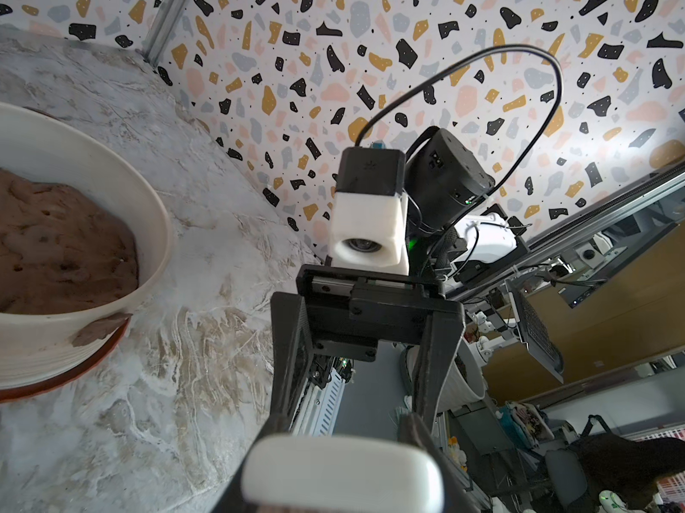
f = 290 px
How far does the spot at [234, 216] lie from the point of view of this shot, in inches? about 26.4 inches
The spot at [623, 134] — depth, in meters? about 0.664 meters
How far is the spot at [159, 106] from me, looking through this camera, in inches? about 26.5 inches
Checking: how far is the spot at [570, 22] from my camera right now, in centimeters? about 61.0 centimeters
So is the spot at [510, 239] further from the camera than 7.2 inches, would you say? yep
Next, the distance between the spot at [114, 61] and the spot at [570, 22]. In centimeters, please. about 97.0 centimeters
